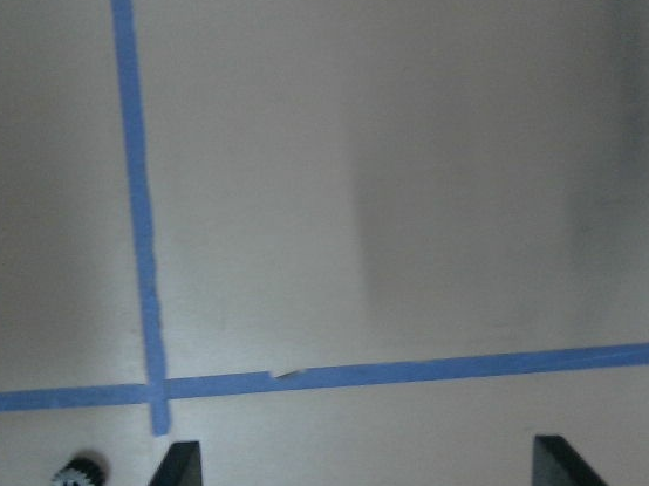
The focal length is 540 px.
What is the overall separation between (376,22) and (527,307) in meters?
0.145

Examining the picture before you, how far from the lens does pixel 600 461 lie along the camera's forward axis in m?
0.252

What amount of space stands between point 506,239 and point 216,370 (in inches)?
5.83

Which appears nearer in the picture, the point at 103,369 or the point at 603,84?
the point at 603,84

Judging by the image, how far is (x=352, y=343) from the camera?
0.833 feet

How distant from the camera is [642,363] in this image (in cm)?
24.8

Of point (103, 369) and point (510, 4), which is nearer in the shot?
point (510, 4)

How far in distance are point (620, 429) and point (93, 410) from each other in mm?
250

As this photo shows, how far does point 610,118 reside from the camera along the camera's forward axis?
24.0 centimetres

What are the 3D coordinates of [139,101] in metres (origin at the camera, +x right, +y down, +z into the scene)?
(-0.084, -0.065, 0.250)

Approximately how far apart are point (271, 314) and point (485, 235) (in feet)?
0.344

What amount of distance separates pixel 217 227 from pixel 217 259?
0.048ft

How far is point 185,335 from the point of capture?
257 millimetres

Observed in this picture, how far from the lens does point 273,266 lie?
0.253 meters

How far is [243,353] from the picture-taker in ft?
0.842

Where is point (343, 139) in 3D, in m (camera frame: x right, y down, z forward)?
(0.009, -0.046, 0.247)

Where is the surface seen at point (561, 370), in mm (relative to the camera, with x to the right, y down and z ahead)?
(109, 59, 250)

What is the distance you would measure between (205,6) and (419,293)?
0.161 m

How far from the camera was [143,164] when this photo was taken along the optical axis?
252 mm

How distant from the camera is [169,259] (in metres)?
0.255
